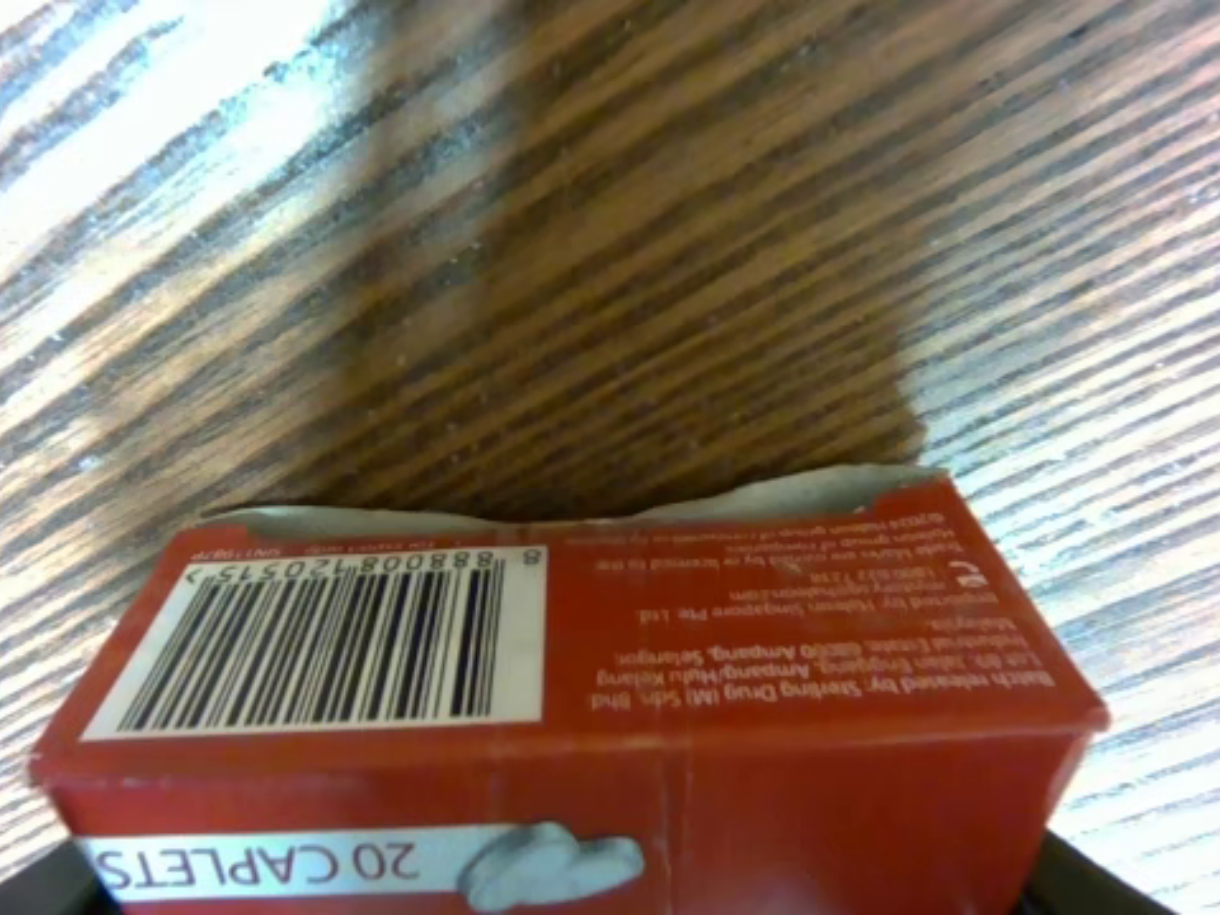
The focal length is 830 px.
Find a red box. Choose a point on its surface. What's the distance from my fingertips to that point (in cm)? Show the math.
Where the fingertips would meet: pixel (562, 756), depth ≈ 9.5 cm
Red box: pixel (603, 715), depth ≈ 5.4 cm
Ahead = object depth − fingertip depth = 5.4 − 9.5 = -4.1 cm
Right of the fingertips ≈ 0.3 cm
Down from the fingertips ≈ -1.8 cm
Straight-line distance = √(ahead² + right² + down²) = √((-4.1)² + 0.3² + (-1.8)²) = 4.5 cm
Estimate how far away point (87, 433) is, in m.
0.075
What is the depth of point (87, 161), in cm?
6.2
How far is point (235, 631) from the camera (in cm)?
6.4
